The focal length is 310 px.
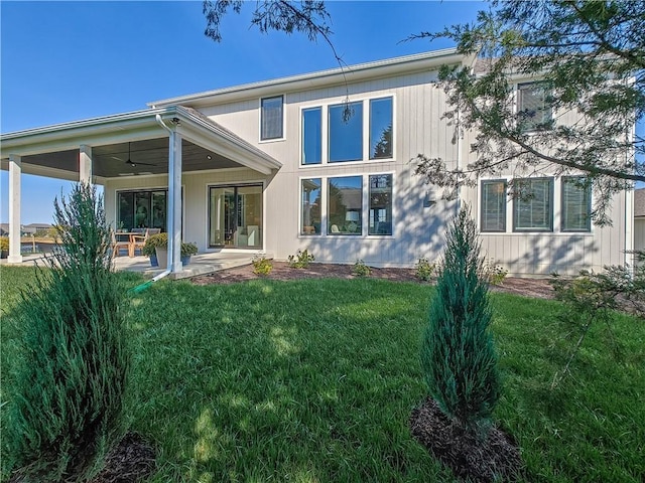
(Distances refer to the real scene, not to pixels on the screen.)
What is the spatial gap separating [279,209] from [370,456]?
8.61m

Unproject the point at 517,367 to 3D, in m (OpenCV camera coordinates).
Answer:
(1.72, 1.12, 2.77)

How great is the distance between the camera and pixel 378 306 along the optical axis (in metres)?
4.70

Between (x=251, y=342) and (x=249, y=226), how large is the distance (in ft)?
25.3

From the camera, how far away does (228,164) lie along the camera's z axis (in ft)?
32.2

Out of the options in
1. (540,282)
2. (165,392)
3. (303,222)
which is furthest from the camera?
(303,222)

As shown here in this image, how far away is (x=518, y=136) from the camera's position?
8.18 ft

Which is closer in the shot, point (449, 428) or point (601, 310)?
point (601, 310)

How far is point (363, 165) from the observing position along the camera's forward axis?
8.93 meters

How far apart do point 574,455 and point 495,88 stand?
2.53m

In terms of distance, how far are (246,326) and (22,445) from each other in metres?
2.52

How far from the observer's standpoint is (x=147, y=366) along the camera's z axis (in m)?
2.64

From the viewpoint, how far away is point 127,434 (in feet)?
5.77

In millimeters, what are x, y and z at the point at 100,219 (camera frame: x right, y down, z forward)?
(-1096, -107, 1545)

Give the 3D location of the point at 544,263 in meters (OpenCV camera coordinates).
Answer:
(5.65, 0.55, 7.96)

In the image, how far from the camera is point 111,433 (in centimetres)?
142

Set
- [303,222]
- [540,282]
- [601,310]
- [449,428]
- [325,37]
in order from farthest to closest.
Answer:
[303,222]
[540,282]
[325,37]
[449,428]
[601,310]

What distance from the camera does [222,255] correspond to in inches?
394

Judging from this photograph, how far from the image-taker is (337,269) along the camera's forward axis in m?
8.31

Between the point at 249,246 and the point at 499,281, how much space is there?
24.1 ft

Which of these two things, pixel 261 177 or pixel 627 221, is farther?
pixel 261 177

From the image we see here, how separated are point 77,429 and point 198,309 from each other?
3173 mm
